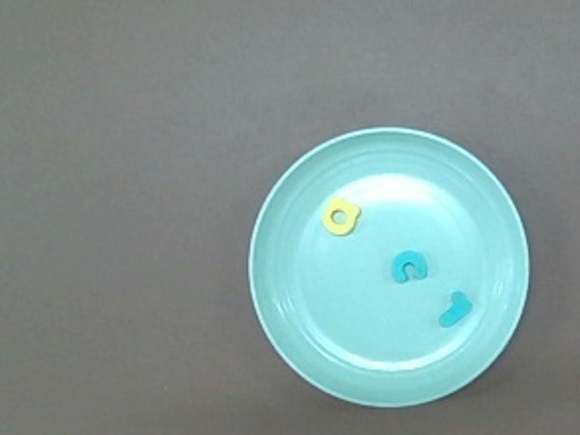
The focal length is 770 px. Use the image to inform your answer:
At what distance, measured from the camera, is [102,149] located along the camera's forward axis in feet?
1.954

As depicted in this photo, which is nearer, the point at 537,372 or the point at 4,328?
the point at 537,372

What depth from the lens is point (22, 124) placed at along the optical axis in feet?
1.985

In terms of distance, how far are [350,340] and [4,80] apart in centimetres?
31.3

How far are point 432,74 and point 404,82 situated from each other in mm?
21

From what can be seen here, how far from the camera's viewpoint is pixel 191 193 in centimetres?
58.5

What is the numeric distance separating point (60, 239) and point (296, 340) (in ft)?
0.632

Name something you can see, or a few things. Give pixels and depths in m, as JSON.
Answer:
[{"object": "green plate", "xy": [354, 344], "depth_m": 0.557}]

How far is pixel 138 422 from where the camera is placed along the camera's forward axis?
0.592 meters

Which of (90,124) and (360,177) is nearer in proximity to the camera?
(360,177)

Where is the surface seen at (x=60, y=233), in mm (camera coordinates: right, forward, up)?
(-167, 601, -14)

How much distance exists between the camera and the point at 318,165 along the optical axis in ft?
1.816

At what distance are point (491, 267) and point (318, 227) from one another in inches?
5.01

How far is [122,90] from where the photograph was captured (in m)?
0.593

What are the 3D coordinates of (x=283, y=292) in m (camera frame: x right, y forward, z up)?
(-0.004, 0.558, -0.055)

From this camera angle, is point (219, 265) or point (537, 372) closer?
point (537, 372)

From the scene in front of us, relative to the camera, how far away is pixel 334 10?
0.568 meters

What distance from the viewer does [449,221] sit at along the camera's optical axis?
547 mm
